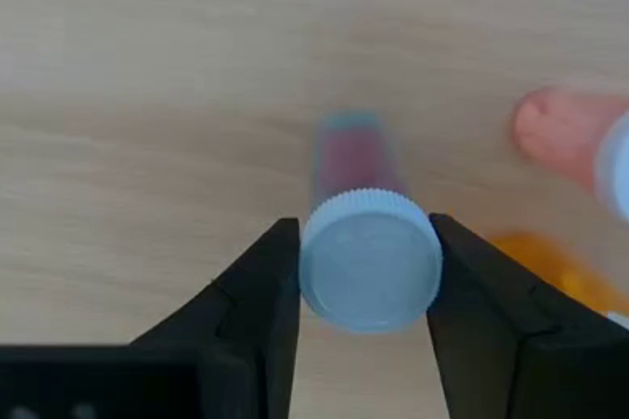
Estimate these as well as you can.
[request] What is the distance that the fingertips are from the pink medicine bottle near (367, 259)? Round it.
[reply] That's about 1 in.
